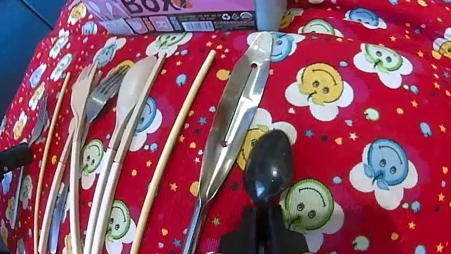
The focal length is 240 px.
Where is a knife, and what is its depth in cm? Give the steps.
Pixel: (242, 95)
Endpoints: (205, 146), (236, 158)
Size in pixels = sqrt((236 - 205)**2 + (158 - 146)**2) = 33 px
Actual size ~ 1.9 cm
Distance from the camera = focal length * actual size / size in pixels = 240 * 1.9 / 33 = 13.8 cm
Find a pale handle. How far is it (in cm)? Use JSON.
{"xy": [108, 195], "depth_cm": 13.8}
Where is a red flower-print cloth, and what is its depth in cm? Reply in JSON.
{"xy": [398, 132], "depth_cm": 12.5}
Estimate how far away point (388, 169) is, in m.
0.121
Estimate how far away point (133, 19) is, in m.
0.168
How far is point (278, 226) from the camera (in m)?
0.101
